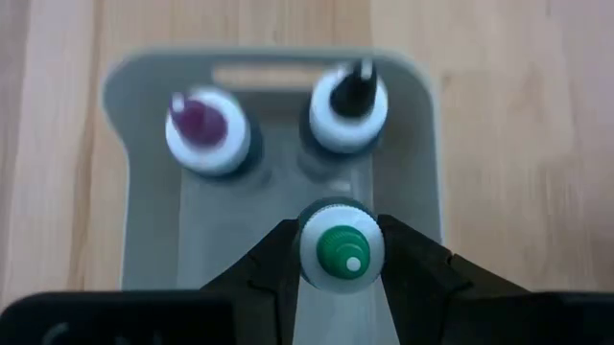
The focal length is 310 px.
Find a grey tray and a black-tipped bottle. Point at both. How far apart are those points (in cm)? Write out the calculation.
Grey tray: pixel (197, 221), depth ≈ 19.4 cm
Black-tipped bottle: pixel (343, 118), depth ≈ 10.6 cm
Difference in the image plane ≈ 9.5 cm
Depth difference = 19.4 - 10.6 = 8.8 cm
Straight-line distance = √(difference in the image plane² + depth difference²) = √(9.5² + 8.8²) = 12.9 cm
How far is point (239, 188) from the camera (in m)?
0.198
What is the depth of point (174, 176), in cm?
18.7
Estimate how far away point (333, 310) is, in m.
0.191
